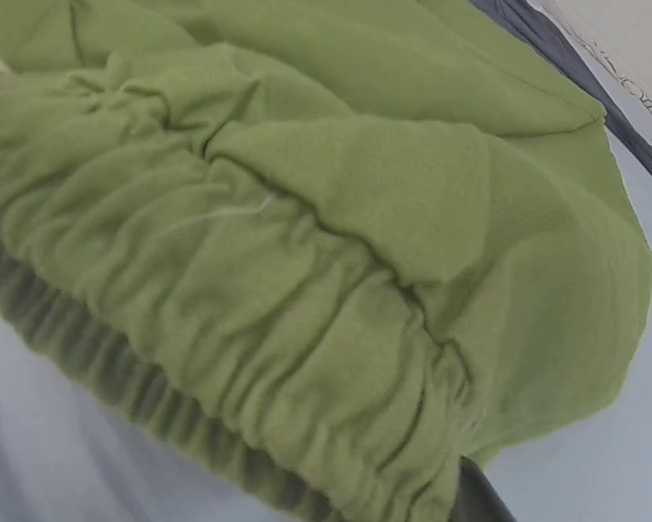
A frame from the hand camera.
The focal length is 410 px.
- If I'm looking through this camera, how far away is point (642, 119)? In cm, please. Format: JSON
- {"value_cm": 56.8}
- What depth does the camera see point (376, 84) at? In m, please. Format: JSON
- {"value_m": 0.165}
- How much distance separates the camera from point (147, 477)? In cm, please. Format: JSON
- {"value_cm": 8.3}
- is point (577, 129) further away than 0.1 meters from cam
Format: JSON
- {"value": true}
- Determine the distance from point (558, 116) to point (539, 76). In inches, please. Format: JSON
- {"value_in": 2.2}
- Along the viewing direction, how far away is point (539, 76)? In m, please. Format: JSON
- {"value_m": 0.307}
